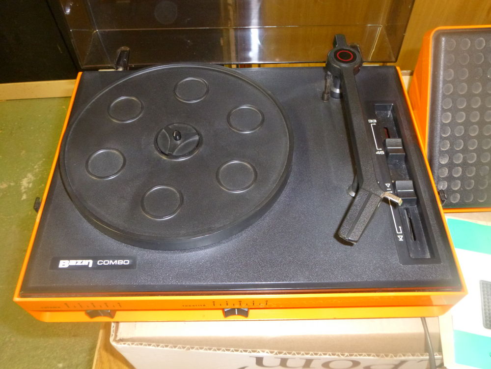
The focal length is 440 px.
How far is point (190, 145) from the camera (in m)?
0.406
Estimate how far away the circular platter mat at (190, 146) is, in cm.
41.4
